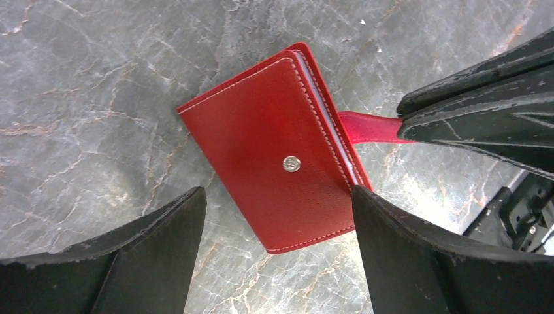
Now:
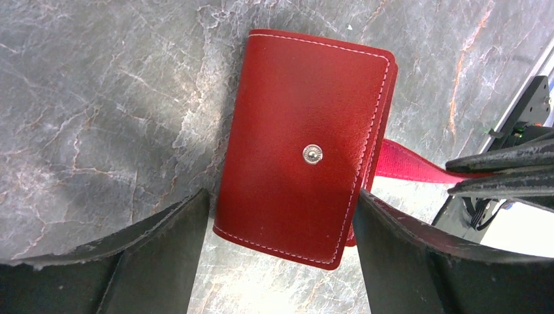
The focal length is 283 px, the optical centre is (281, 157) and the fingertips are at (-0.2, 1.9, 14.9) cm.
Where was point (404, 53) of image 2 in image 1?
[422, 51]
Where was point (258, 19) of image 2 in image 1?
[273, 7]
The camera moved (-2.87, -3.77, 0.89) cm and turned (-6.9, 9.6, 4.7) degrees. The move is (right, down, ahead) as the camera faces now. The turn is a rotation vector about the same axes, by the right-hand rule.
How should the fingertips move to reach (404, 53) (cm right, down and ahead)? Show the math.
Match in image 1: (422, 51)
Lens distortion: small
Without the rotation = (422, 51) rotated by (6.9, -9.6, -4.7) degrees = (363, 9)
Parallax in y = 9 - 53 = -44 px
Pixels from centre = 9 - 157 = -148 px
Depth = (focal length · move down - pixels from centre · move ahead) / parallax = (283 · (-3.77) - (-148) · 0.89) / (-44) = (-1066.91 - (-131.72)) / (-44) = -935.19 / (-44) = 21.3 cm
Right of the camera = (x - centre x) · depth / focal length = (404 - 281) · 21.3 / 283 = 9.3 cm
Down from the camera = (y - centre y) · depth / focal length = (53 - 157) · 21.3 / 283 = -7.8 cm
From the fingertips = (right, down, depth) - fingertips = (9.3, -7.8, 21.3) - (-0.2, 1.9, 14.9) = (9.5, -9.7, 6.4) cm
Between the fingers? no
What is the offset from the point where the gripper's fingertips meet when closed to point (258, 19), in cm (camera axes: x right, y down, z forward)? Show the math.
Match in image 1: (273, 7)
Lens distortion: small
Without the rotation = (273, 7) rotated by (6.9, -9.6, -4.7) degrees = (207, -41)
Parallax in y = -41 - 19 = -60 px
Pixels from centre = -41 - 157 = -198 px
Depth = (focal length · move down - pixels from centre · move ahead) / parallax = (283 · (-3.77) - (-198) · 0.89) / (-60) = (-1066.91 - (-176.22)) / (-60) = -890.69 / (-60) = 14.8 cm
Right of the camera = (x - centre x) · depth / focal length = (258 - 281) · 14.8 / 283 = -1.2 cm
Down from the camera = (y - centre y) · depth / focal length = (19 - 157) · 14.8 / 283 = -7.2 cm
From the fingertips = (right, down, depth) - fingertips = (-1.2, -7.2, 14.8) - (-0.2, 1.9, 14.9) = (-1.0, -9.1, -0.1) cm
Between the fingers? no
